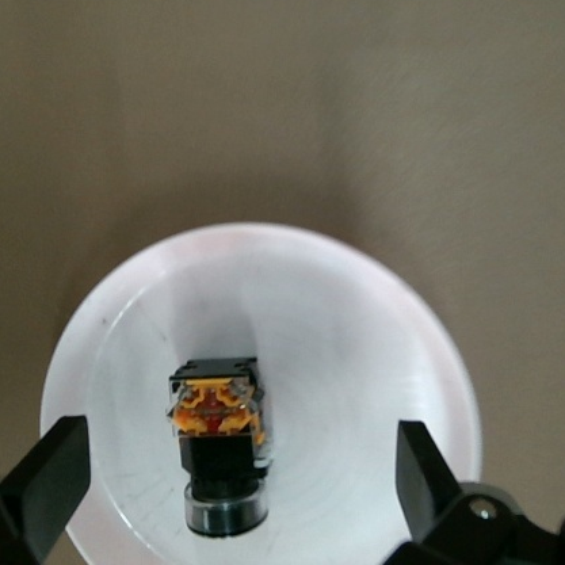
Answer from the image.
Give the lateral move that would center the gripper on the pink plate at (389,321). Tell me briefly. About 2.3 in to the right.
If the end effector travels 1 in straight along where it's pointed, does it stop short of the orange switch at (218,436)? yes
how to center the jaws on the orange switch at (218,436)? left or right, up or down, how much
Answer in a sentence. Adjust 0.6 in to the left and 1.0 in down.
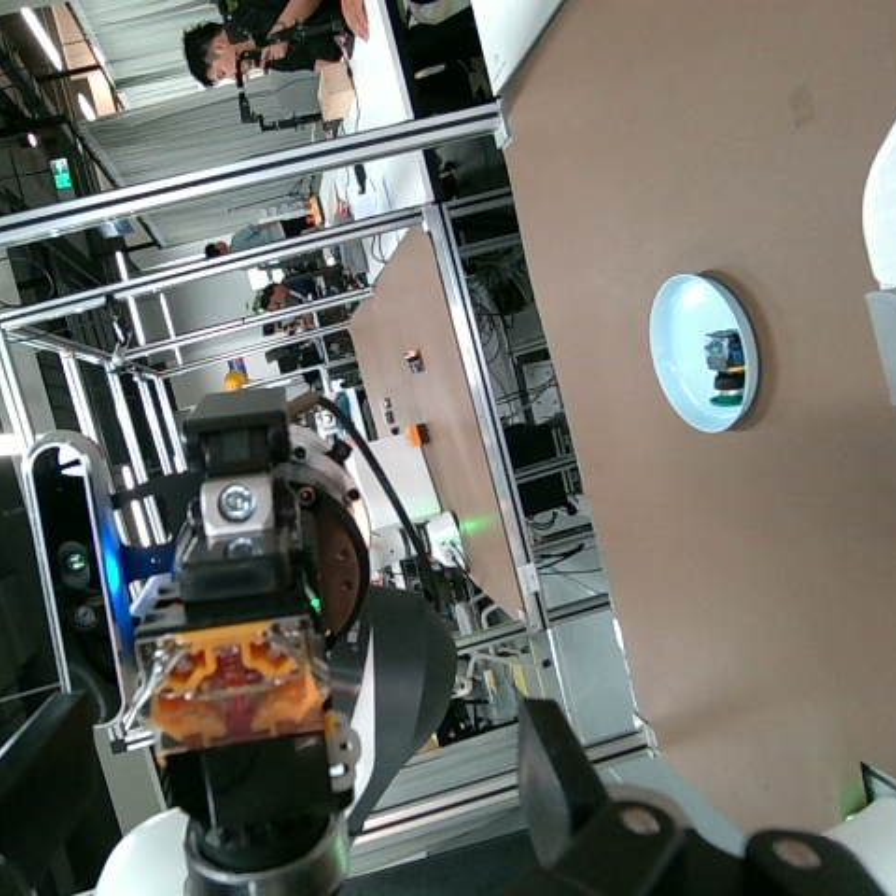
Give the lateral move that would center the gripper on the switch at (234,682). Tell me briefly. About 0.6 in to the left.
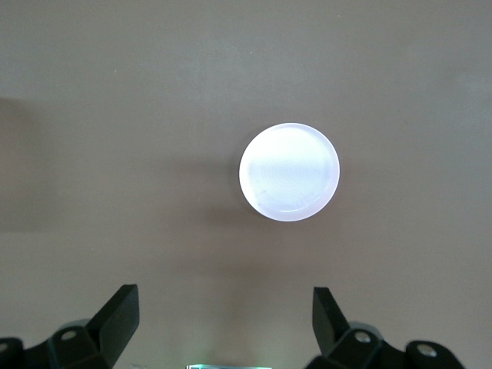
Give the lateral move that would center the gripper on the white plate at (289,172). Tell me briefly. About 3.7 in to the right.
